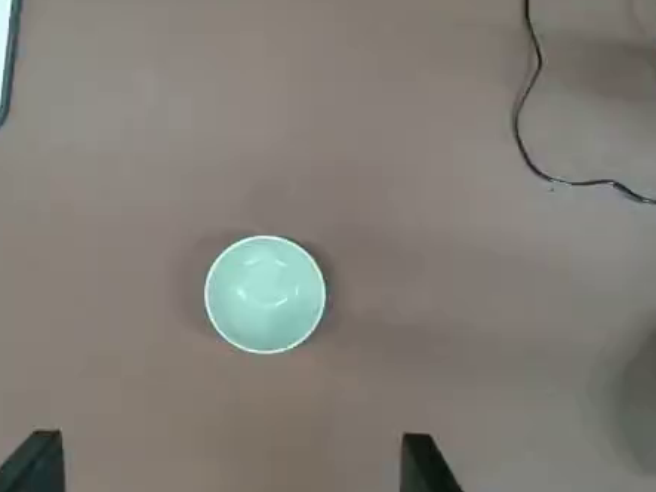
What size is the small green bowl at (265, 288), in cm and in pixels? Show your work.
Actual size ≈ 12.7 cm
Opposite edges: (205, 294), (325, 294)
Size in pixels = 325 − 205 = 120 px
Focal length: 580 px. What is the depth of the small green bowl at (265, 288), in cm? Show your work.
Depth = focal length × actual size ÷ size in pixels = 580 × 12.7 ÷ 120 = 61.4 cm
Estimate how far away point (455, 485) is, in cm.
11.3
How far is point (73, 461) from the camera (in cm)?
65.9
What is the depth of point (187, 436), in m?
0.653
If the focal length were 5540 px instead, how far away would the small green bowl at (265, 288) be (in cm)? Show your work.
Depth = focal length × actual size ÷ size in pixels = 5540 × 12.7 ÷ 120 = 586.3 cm
